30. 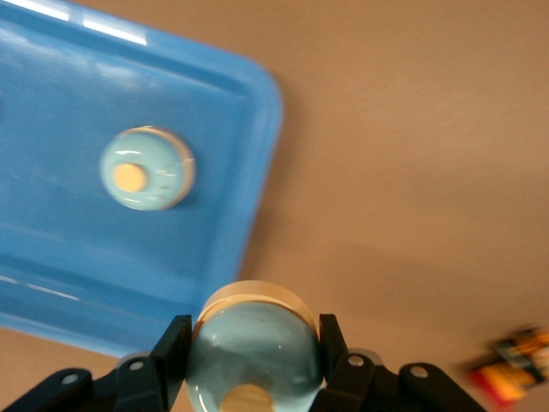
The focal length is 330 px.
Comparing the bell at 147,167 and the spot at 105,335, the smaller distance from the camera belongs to the bell at 147,167.
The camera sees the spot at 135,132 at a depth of 0.235 m.
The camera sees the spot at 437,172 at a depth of 0.259 m.
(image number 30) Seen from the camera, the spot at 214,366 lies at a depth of 0.123 m.
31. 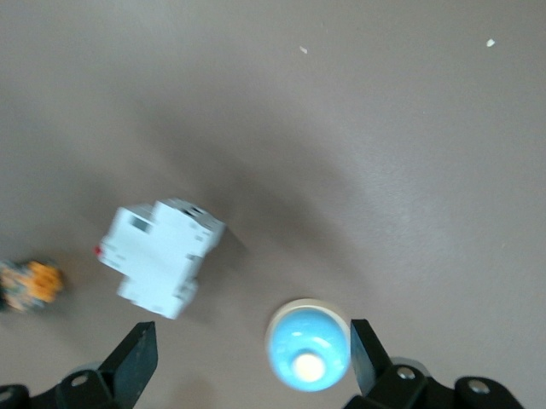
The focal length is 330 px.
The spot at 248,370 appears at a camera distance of 0.270 m.
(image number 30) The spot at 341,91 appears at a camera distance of 0.245 m.
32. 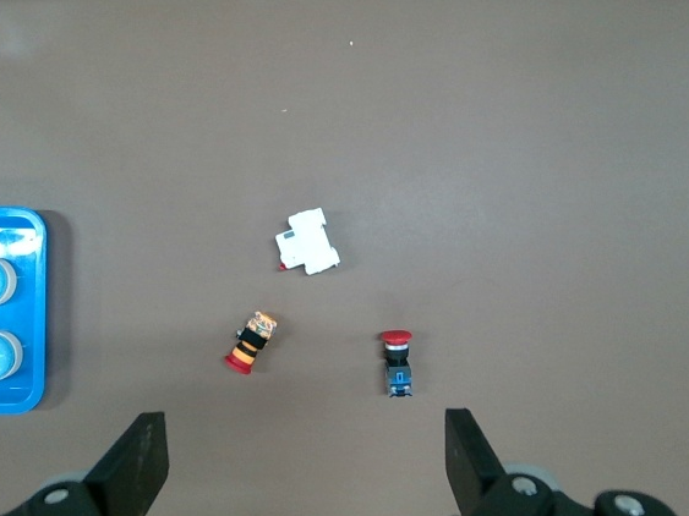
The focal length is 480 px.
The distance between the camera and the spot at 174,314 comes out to 0.623 m.
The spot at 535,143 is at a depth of 0.626 m.
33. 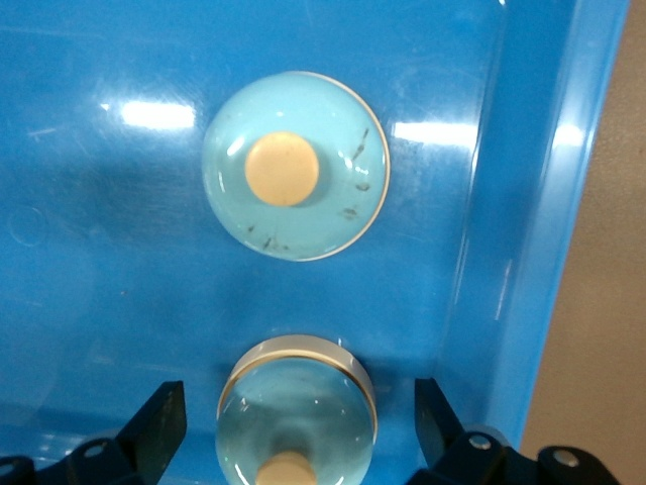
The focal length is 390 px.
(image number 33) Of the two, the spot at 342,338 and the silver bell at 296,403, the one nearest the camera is the silver bell at 296,403.
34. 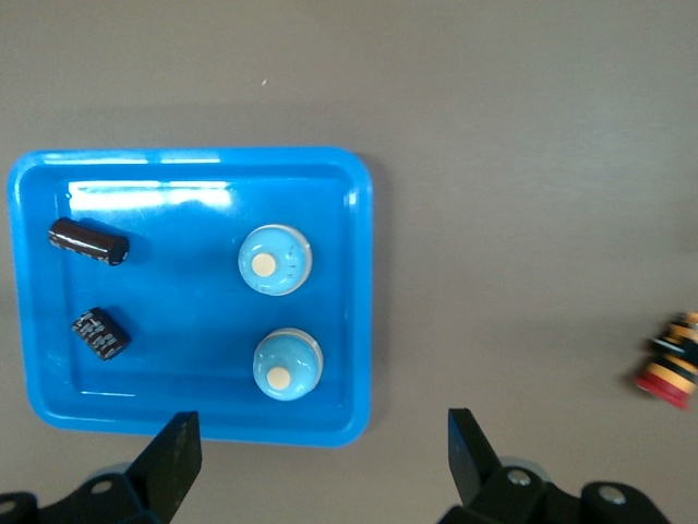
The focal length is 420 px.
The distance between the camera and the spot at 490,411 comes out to 0.391 m.
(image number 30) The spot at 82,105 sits 0.255 m from the camera.
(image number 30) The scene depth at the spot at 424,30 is 0.231 m.
